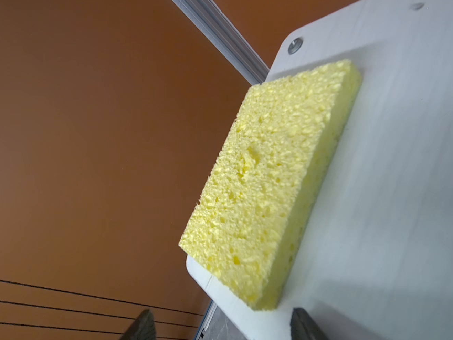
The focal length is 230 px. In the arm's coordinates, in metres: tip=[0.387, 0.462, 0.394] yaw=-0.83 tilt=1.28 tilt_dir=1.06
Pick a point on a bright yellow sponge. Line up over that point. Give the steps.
Bright yellow sponge: pixel (242, 234)
Where the gripper would land: (260, 329)
Gap right in the image ≈ 0.007 m, ignoring height (the point only appears left of the landing spot because of the viewpoint)
Gap up in the image ≈ 0.039 m
Image right, in the arm's axes = (cos(yaw), sin(yaw)) = (cos(-0.83), sin(-0.83)) = (0.675, -0.738)
Image up, in the arm's axes = (-sin(yaw), cos(yaw)) = (0.738, 0.675)
Move = gap right * image right + gap up * image up = 0.007 * (0.675, -0.738) + 0.039 * (0.738, 0.675) = (0.034, 0.021) m
New position = tip + move = (0.387, 0.462) + (0.034, 0.021) = (0.421, 0.483) m
Distance to move = sqrt(0.034^2 + 0.021^2) = 0.040 m
Already lined up (within 0.02 m)? 0.040 >= 0.02, so no
